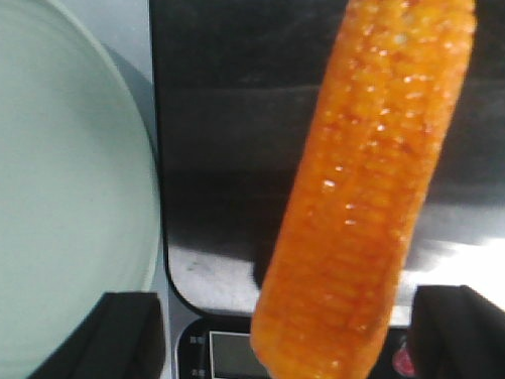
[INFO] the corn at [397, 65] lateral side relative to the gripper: Right.
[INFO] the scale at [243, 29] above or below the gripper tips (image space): Above.
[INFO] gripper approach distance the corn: 3.1 centimeters.
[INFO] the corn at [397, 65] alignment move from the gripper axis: Right 2.8 centimeters; up 5.6 centimeters.
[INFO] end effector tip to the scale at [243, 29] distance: 10.0 centimeters.
